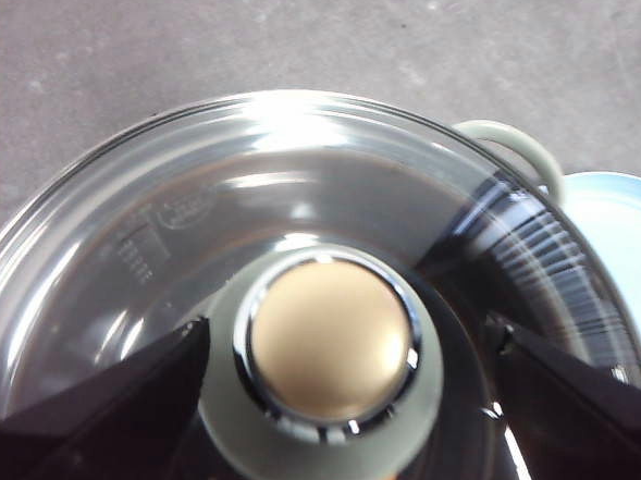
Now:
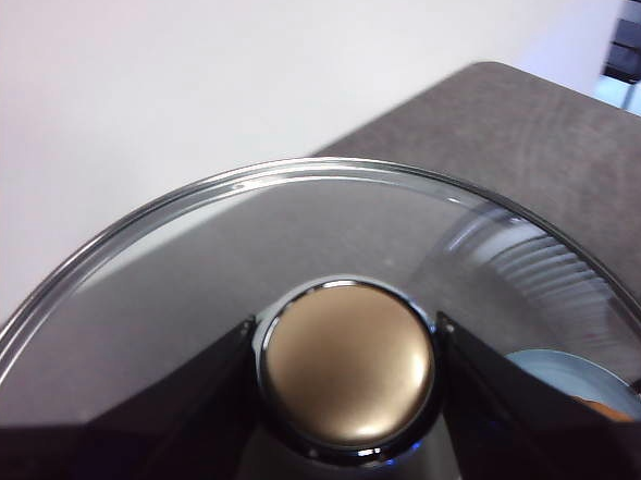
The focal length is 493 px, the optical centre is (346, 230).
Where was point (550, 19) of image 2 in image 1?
out of view
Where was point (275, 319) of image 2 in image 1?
moved
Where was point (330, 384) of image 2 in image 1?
moved
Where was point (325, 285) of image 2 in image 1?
moved
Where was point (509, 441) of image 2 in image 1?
on the gripper
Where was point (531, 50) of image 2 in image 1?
out of view
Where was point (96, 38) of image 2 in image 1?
out of view
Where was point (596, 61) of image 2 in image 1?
out of view
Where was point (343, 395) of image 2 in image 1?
moved
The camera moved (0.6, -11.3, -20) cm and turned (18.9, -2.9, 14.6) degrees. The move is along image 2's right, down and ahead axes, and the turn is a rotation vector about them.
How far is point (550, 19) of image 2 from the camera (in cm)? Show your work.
Match in image 1: out of view, so can't triangulate
Depth by eye ≈ 120.0 cm
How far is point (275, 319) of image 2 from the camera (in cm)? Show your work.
Match in image 1: it moved, so can't triangulate
Depth by eye ≈ 10.8 cm
